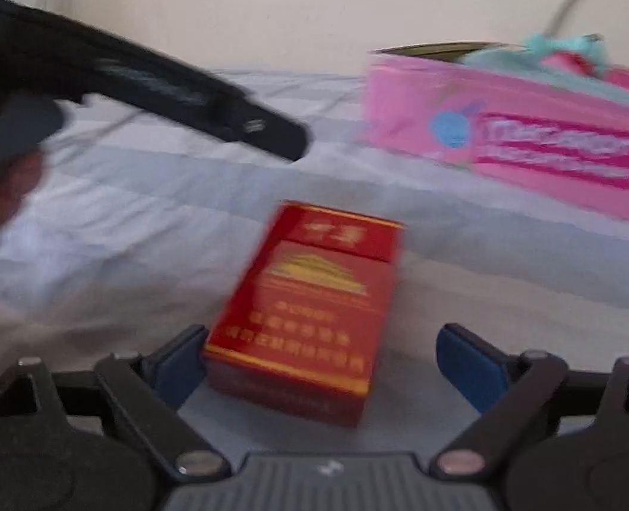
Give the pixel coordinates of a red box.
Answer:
(312, 301)

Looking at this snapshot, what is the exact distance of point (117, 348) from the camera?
0.532 feet

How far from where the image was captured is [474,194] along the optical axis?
0.252 meters

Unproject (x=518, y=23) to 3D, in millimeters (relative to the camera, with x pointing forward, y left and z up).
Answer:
(465, -258, 294)

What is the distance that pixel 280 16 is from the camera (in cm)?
58.9

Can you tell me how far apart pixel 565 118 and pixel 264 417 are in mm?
225

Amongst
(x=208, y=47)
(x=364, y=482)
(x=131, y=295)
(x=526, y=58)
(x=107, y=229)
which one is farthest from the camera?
(x=208, y=47)

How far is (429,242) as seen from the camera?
0.214 m

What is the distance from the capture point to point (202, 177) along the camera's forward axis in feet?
0.947

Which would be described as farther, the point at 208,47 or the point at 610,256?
the point at 208,47

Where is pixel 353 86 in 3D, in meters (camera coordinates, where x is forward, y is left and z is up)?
(0.510, -0.046, 0.204)

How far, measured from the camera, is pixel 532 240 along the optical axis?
21.1 centimetres

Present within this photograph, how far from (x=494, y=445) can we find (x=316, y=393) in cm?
6.2

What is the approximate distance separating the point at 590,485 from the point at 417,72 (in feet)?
0.901

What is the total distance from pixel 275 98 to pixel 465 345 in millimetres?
407

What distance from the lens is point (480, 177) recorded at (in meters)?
0.272

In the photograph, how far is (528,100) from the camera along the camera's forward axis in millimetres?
231

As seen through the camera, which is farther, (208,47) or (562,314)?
(208,47)

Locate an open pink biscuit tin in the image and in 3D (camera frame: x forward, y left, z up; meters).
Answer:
(556, 152), at (0.233, -0.146, 0.061)
